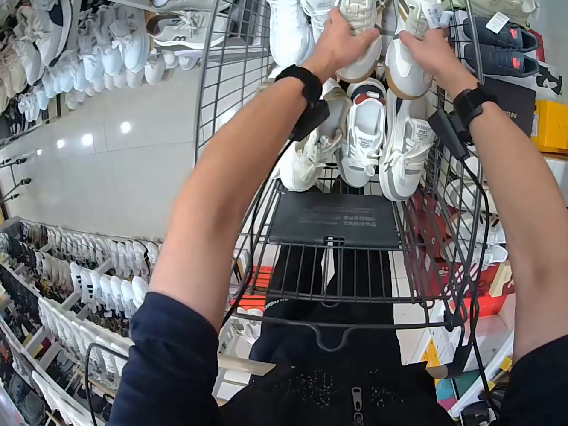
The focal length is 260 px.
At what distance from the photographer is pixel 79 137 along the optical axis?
1476mm

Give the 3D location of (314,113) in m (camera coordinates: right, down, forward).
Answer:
(0.039, -0.135, 0.339)

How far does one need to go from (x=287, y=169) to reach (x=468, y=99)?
422 millimetres

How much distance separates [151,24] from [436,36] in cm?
76.6

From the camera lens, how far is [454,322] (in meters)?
0.347

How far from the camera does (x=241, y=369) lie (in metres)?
0.399

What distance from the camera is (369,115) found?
501mm

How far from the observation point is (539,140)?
0.515 meters

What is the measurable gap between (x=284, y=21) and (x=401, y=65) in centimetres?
28.1

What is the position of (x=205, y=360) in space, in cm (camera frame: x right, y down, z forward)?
(-6.4, 11.3, 17.3)

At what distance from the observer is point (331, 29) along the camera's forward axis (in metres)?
0.319

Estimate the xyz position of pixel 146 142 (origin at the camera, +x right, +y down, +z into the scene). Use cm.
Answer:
(-88.4, -42.4, 146.6)

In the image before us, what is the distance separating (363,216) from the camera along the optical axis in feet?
1.785

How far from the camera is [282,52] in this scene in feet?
1.645

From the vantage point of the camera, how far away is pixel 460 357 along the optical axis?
0.340 m
